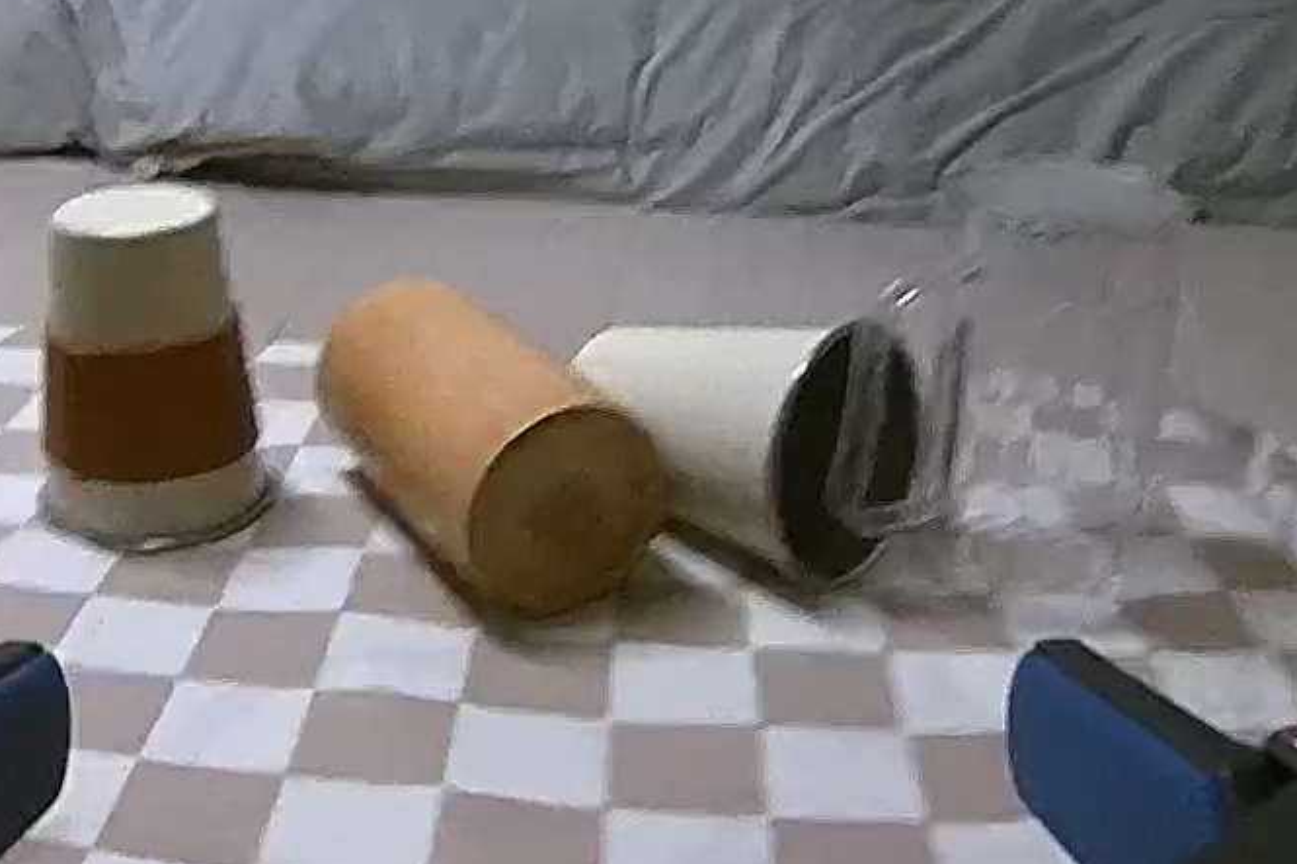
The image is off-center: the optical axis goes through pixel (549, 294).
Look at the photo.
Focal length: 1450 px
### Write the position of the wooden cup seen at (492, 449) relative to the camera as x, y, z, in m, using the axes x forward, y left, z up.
(0.402, 0.018, -0.043)

